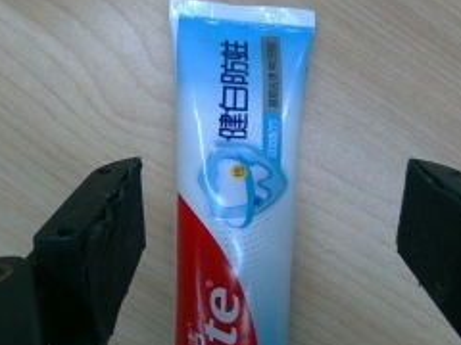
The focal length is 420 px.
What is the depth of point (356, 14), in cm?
17.8
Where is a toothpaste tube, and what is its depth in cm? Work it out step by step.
Location: (241, 45)
Opposite edges: (179, 193), (294, 193)
Span in pixels = 294 - 179 = 115 px
Physical span ≈ 4.2 cm
Distance = focal length · physical span / span in pixels = 420 · 4.2 / 115 = 15.3 cm
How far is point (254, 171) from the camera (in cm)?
14.8
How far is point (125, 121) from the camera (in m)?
0.172
